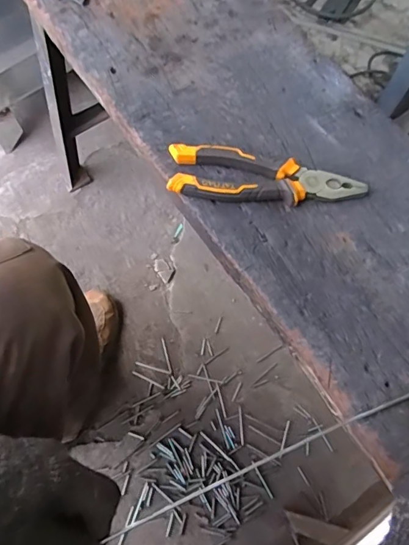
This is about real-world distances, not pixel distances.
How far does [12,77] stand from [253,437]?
2.518 ft

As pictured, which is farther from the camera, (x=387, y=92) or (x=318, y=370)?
(x=387, y=92)

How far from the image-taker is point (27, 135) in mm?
950

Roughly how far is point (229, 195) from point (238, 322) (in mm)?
424

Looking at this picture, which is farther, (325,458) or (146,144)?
(325,458)

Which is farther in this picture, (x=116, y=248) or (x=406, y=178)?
(x=116, y=248)

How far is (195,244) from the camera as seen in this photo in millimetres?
861

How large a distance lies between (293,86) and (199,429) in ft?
1.818

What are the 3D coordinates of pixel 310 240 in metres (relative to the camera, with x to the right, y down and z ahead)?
(0.104, -0.031, 0.429)

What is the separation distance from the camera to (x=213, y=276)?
0.842m

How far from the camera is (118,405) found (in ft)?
2.490

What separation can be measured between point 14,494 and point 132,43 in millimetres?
472

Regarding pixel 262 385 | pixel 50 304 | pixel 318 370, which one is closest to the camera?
pixel 50 304

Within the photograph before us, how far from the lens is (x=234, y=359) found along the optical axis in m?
0.791

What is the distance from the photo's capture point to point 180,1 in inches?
21.13

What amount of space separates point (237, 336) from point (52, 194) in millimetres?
469

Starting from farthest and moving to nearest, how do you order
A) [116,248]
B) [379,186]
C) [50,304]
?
[116,248], [379,186], [50,304]

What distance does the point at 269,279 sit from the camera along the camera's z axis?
0.411m

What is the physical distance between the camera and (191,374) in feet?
2.553

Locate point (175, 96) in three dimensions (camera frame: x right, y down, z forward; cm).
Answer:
(-3.2, -19.6, 48.7)

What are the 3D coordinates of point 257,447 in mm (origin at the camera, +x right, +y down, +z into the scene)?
(90, 296, 740)

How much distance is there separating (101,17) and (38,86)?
14.31 inches

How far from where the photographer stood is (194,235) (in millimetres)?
870
